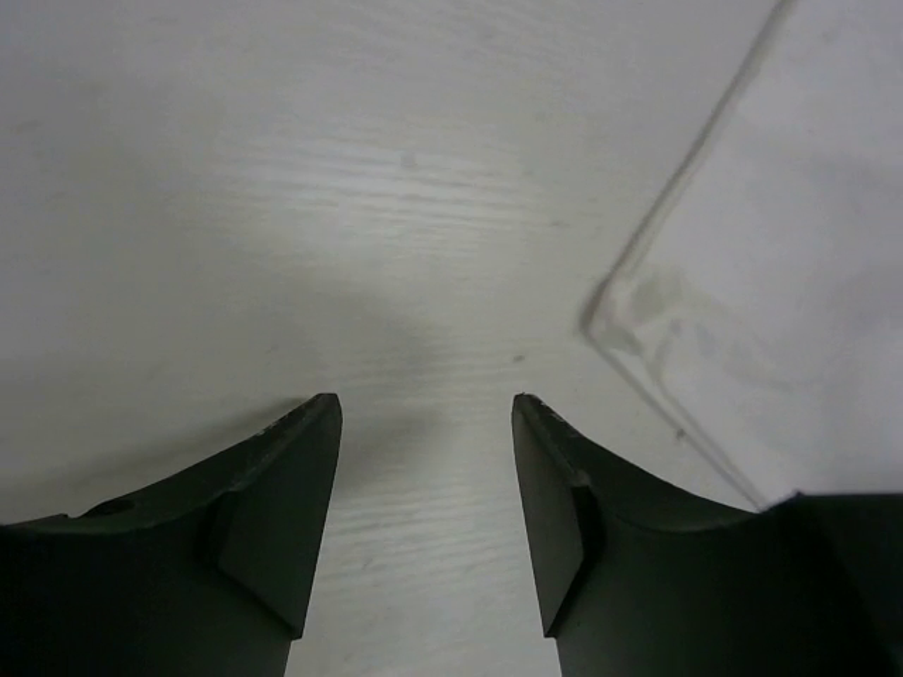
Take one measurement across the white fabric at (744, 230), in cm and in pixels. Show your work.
Actual size ≈ 17.7 cm
Edge pixels: (744, 85), (744, 487)
Size in pixels = 487 - 85 = 402 px
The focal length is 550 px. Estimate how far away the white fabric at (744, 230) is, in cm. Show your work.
Depth = focal length · actual size / size in pixels = 550 · 17.7 / 402 = 24.2 cm
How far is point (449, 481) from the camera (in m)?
0.179
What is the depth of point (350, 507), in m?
0.164
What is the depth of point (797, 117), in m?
0.249
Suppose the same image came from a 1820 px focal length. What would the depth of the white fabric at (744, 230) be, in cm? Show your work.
Depth = focal length · actual size / size in pixels = 1820 · 17.7 / 402 = 80.1 cm
